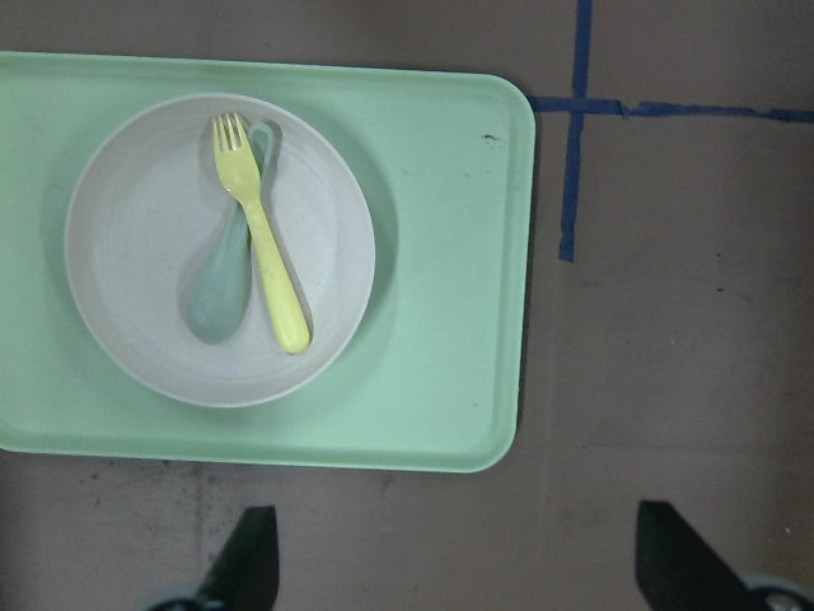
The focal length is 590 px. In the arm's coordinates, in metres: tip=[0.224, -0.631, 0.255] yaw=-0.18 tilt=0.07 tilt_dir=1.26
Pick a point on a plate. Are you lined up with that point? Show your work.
Plate: at (150, 206)
Spot straight below the gripper: (425, 373)
Gap right in the picture: about -0.182 m
Gap up in the picture: about 0.119 m
Picture right, in the arm's axes = (cos(yaw), sin(yaw)) = (cos(-0.18), sin(-0.18)) = (0.984, -0.179)
Picture up, in the arm's axes = (-sin(yaw), cos(yaw)) = (0.179, 0.984)
Move = gap right * picture right + gap up * picture up = -0.182 * (0.984, -0.179) + 0.119 * (0.179, 0.984) = (-0.158, 0.150) m
Target = tip + move = (0.224, -0.631) + (-0.158, 0.150) = (0.066, -0.481) m
Distance to move = sqrt((-0.158)^2 + 0.150^2) = 0.218 m
Lined up (within 0.02 m)? 0.218 >= 0.02, so no
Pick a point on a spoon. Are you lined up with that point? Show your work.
Spoon: at (221, 283)
Spot straight below the gripper: (425, 373)
Gap right in the picture: about -0.137 m
Gap up in the picture: about 0.067 m
Picture right, in the arm's axes = (cos(yaw), sin(yaw)) = (cos(-0.18), sin(-0.18)) = (0.984, -0.179)
Picture up, in the arm's axes = (-sin(yaw), cos(yaw)) = (0.179, 0.984)
Move = gap right * picture right + gap up * picture up = -0.137 * (0.984, -0.179) + 0.067 * (0.179, 0.984) = (-0.123, 0.090) m
Target = tip + move = (0.224, -0.631) + (-0.123, 0.090) = (0.101, -0.541) m
Distance to move = sqrt((-0.123)^2 + 0.090^2) = 0.152 m
Lined up (within 0.02 m)? 0.152 >= 0.02, so no
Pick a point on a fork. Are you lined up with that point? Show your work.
Fork: at (238, 175)
Spot straight below the gripper: (425, 373)
Gap right in the picture: about -0.117 m
Gap up in the picture: about 0.135 m
Picture right, in the arm's axes = (cos(yaw), sin(yaw)) = (cos(-0.18), sin(-0.18)) = (0.984, -0.179)
Picture up, in the arm's axes = (-sin(yaw), cos(yaw)) = (0.179, 0.984)
Move = gap right * picture right + gap up * picture up = -0.117 * (0.984, -0.179) + 0.135 * (0.179, 0.984) = (-0.091, 0.154) m
Target = tip + move = (0.224, -0.631) + (-0.091, 0.154) = (0.133, -0.477) m
Distance to move = sqrt((-0.091)^2 + 0.154^2) = 0.179 m
Lined up (within 0.02 m)? 0.179 >= 0.02, so no
